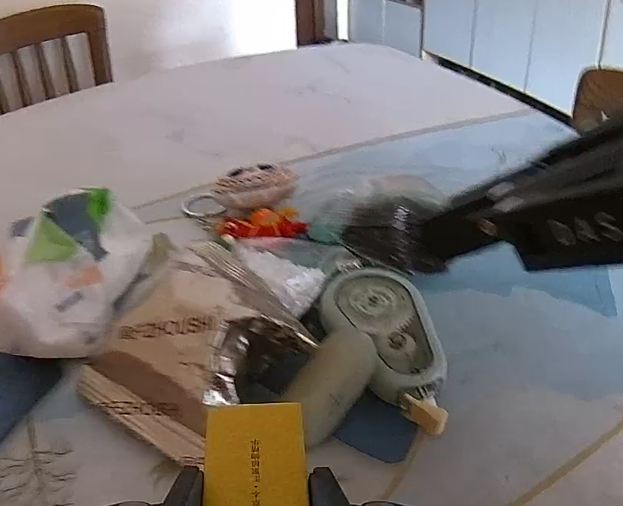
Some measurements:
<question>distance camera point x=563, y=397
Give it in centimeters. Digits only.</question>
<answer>24</answer>
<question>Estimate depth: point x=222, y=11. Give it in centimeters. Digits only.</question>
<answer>131</answer>
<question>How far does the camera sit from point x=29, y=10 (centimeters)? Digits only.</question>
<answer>104</answer>
